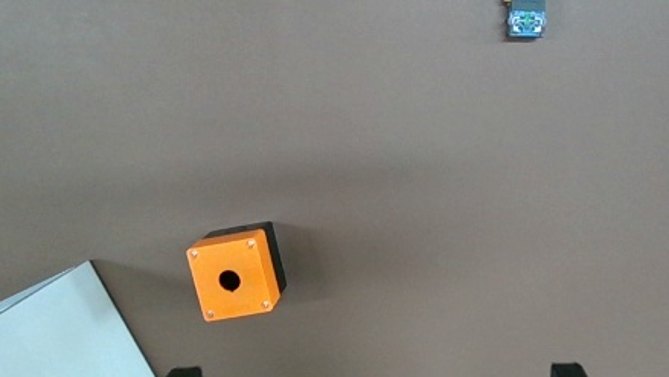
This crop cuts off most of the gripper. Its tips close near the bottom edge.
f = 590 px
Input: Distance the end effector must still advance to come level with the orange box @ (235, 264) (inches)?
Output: 16.1 in.
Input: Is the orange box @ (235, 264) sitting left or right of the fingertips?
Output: Left.
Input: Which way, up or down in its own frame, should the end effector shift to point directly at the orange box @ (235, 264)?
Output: Down.
